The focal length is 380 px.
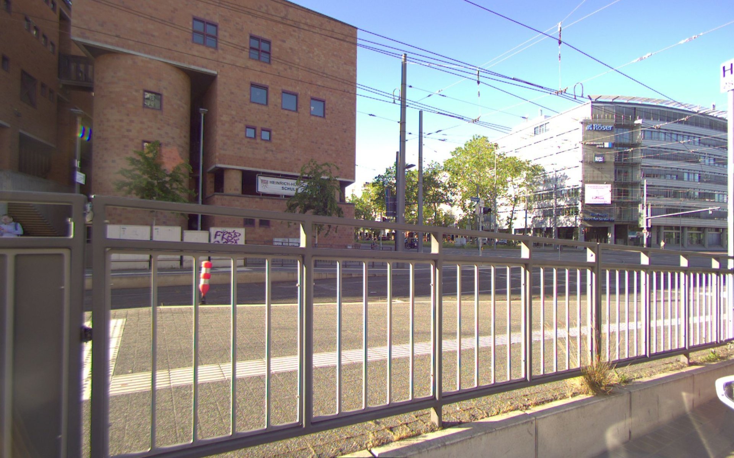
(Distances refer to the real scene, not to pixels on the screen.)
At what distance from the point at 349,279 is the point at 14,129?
29.5m

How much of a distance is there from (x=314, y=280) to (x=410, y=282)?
2.88m

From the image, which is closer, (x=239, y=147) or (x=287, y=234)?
(x=239, y=147)

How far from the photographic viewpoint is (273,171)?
1218 inches

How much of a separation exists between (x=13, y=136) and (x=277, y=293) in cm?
2992

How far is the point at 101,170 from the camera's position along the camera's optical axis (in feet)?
81.8

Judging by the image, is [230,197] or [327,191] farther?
[230,197]

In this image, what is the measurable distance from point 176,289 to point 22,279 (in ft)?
10.6

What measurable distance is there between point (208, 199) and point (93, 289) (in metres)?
21.5

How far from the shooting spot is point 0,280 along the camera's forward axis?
8.30m

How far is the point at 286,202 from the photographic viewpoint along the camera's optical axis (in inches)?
1017

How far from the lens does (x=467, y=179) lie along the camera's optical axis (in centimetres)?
6881

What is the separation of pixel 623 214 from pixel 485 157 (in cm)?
2693

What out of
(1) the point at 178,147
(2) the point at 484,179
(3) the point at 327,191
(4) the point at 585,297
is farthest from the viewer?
(2) the point at 484,179

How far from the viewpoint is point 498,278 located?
1236 centimetres

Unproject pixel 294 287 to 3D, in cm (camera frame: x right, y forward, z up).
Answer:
(-194, 976, -139)

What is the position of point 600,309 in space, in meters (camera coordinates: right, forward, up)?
(3.75, 6.12, -1.22)

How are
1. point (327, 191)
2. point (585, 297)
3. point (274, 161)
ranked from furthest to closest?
point (274, 161), point (327, 191), point (585, 297)

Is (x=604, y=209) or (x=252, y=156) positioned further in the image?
(x=604, y=209)

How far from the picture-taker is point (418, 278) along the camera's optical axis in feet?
39.7

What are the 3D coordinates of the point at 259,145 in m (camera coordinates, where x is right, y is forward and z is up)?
(-8.70, 29.77, 6.59)

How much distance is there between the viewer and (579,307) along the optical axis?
6.22m

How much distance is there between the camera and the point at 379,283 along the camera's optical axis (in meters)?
10.8
